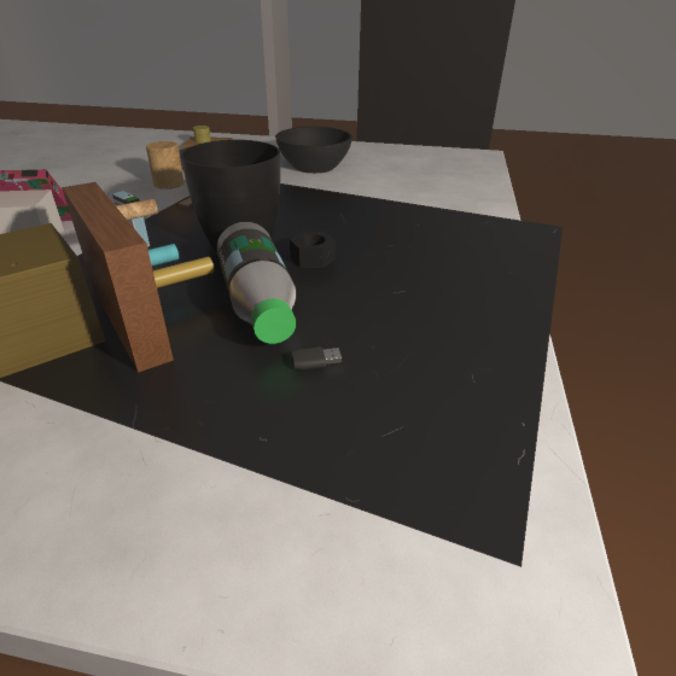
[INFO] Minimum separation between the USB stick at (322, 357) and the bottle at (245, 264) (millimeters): 10
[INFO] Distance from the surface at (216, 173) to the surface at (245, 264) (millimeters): 111
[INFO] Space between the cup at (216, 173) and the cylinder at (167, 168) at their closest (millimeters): 150
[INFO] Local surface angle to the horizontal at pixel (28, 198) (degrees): 0
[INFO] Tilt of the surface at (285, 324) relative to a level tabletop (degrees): 90
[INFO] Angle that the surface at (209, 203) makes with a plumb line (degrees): 7
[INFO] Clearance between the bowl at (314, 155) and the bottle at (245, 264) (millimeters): 262
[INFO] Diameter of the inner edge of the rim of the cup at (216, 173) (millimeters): 88
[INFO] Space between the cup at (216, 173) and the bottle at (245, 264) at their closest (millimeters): 25
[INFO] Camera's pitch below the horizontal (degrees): 36
